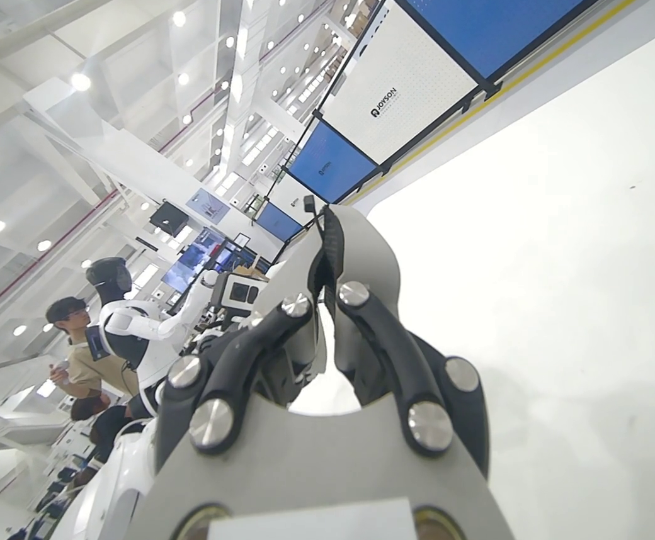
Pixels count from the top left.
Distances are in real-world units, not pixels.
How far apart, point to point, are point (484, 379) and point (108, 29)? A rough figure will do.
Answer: approx. 6.3 m
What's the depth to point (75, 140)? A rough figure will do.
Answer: approx. 4.1 m
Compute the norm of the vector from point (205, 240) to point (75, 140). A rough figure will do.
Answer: approx. 2.4 m
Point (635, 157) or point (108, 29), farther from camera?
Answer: point (108, 29)
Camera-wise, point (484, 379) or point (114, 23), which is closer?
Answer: point (484, 379)
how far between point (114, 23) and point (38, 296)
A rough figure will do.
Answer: approx. 5.2 m
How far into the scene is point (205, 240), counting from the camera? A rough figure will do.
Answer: approx. 5.0 m
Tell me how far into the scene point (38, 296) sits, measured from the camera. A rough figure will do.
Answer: approx. 5.7 m
